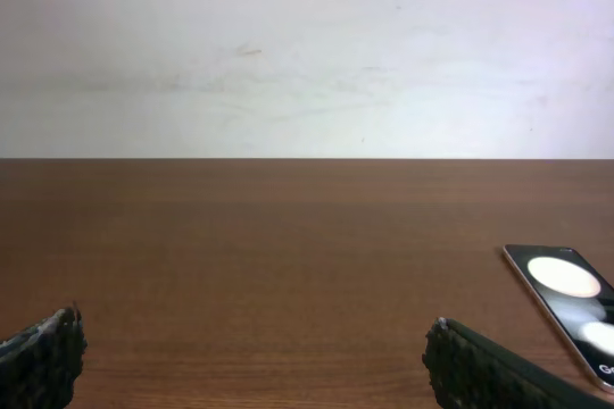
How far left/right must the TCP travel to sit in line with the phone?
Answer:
right 28.4 centimeters
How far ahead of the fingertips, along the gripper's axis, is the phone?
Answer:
~18.4 centimeters
